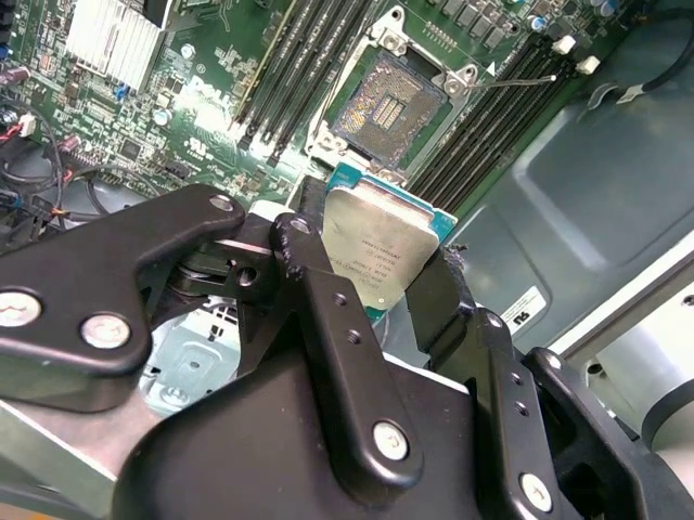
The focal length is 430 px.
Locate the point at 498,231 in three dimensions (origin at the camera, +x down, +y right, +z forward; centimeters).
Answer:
(-1.7, 9.7, 27.3)

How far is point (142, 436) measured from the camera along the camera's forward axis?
60 millimetres

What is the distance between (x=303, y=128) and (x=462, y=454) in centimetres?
24.0

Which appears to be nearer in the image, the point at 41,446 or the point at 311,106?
the point at 41,446

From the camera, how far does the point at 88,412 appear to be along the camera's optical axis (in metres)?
0.060

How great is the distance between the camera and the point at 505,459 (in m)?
0.070

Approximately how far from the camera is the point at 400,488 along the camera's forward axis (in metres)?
0.058

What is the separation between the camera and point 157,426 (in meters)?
0.058

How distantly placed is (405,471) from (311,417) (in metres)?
0.017

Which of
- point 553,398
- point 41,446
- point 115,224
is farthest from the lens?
point 553,398

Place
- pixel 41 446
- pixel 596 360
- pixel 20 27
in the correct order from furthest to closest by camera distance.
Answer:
pixel 596 360 > pixel 20 27 > pixel 41 446

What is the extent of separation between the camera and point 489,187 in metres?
0.301

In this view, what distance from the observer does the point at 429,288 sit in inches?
5.58

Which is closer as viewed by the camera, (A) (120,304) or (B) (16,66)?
(A) (120,304)

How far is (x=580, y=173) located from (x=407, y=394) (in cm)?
20.7

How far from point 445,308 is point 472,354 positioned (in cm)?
2.5

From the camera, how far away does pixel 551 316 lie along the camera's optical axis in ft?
0.658

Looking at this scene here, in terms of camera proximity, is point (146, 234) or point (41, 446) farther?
point (146, 234)

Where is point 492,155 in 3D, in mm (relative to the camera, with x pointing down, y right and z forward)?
(-68, 99, 286)

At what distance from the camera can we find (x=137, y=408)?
2.52 inches

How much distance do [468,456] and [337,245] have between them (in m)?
0.086

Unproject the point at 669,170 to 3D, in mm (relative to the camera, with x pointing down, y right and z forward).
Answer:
(-39, 144, 188)
